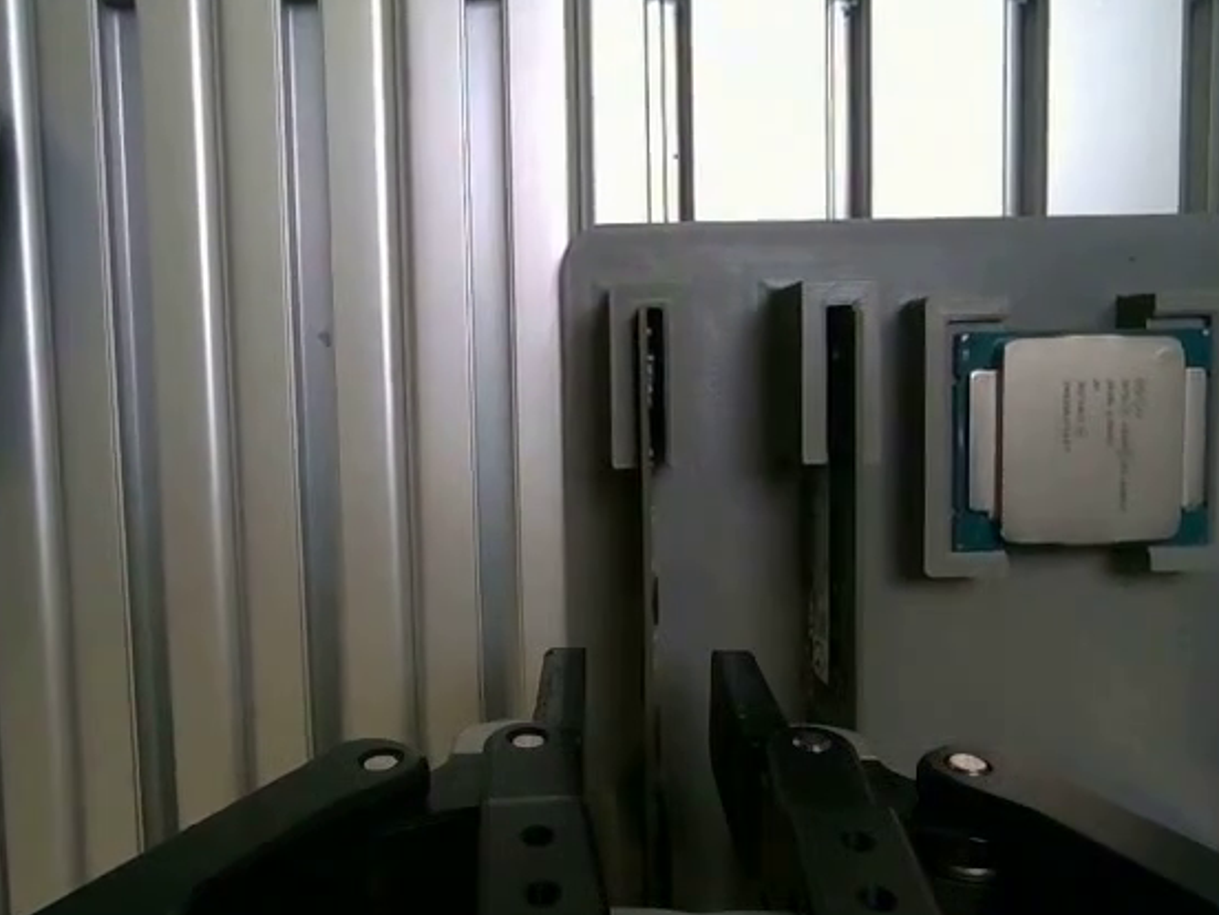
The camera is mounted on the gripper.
the processor chip seen at (1094,405) span across - 1.5 in.
estimated depth of the processor chip seen at (1094,405) - 6.9 in.
